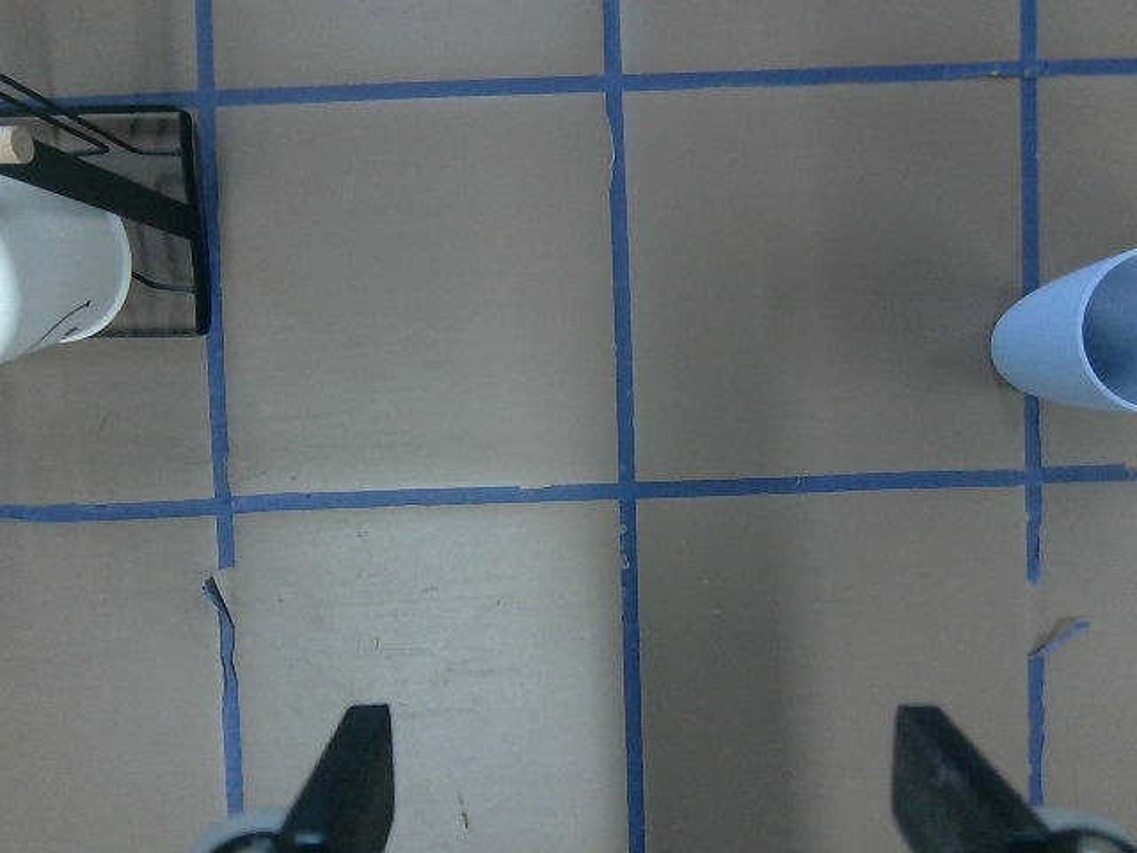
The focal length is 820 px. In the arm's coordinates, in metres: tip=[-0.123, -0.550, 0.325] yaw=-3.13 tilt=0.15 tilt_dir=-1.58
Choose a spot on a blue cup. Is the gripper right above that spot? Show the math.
Blue cup: at (1063, 345)
Spot straight below the gripper: (598, 544)
Error right in the picture ≈ 0.223 m
Error up in the picture ≈ 0.101 m
Picture right, in the arm's axes = (cos(yaw), sin(yaw)) = (cos(-3.13), sin(-3.13)) = (-1.000, -0.012)
Picture up, in the arm's axes = (-sin(yaw), cos(yaw)) = (0.012, -1.000)
Move = error right * picture right + error up * picture up = 0.223 * (-1.000, -0.012) + 0.101 * (0.012, -1.000) = (-0.222, -0.104) m
Target = tip + move = (-0.123, -0.550) + (-0.222, -0.104) = (-0.345, -0.654) m
Distance to move = sqrt((-0.222)^2 + (-0.104)^2) = 0.245 m
Lined up (within 0.02 m)? 0.245 >= 0.02, so no
